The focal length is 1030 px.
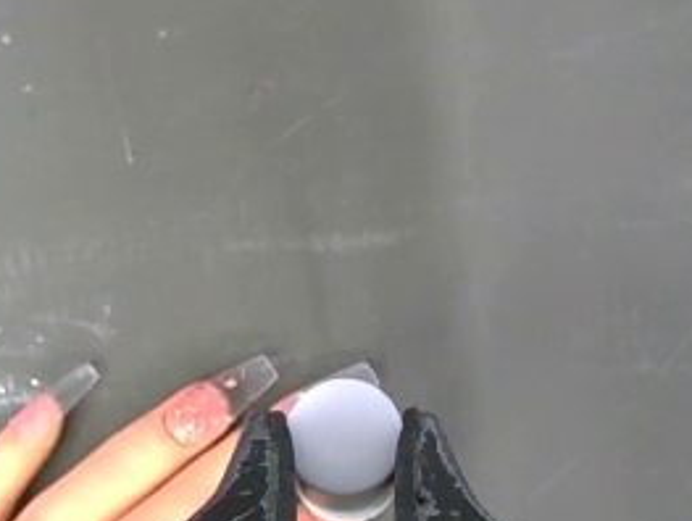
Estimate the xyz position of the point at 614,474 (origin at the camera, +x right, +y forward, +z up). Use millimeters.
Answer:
(51, 193, -41)

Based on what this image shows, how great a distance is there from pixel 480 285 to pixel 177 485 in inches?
2.72

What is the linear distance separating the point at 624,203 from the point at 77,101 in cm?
10.8

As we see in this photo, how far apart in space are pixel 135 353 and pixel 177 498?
0.103 ft

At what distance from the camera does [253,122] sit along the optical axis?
0.658 feet

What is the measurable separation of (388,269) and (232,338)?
34 millimetres

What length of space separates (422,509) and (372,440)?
0.082 ft

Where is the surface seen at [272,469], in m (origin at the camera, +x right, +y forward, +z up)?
(-0.008, 0.118, -0.024)

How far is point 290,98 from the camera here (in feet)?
0.652

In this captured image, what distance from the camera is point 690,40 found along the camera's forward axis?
0.603 feet

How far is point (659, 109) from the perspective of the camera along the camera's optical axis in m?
0.186

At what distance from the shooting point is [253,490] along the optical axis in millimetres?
110

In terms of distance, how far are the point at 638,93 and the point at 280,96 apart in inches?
2.63

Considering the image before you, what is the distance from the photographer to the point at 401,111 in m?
0.195

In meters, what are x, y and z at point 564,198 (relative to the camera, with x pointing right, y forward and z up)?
(0.041, 0.190, 0.011)

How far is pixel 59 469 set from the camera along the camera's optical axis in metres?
0.212

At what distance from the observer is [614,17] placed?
0.610ft

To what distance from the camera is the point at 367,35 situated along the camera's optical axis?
19.5 cm
